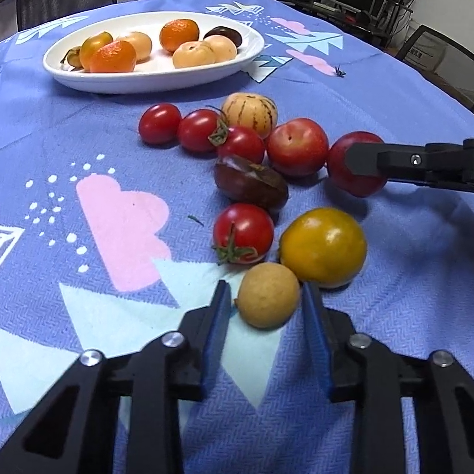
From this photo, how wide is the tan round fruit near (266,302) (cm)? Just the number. 2.6
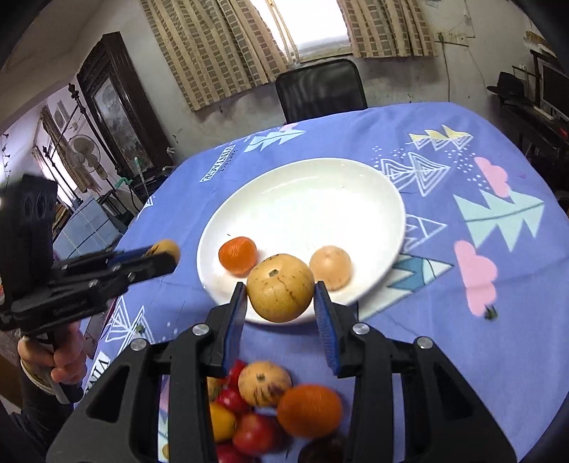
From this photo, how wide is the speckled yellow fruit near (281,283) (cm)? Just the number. 3.6
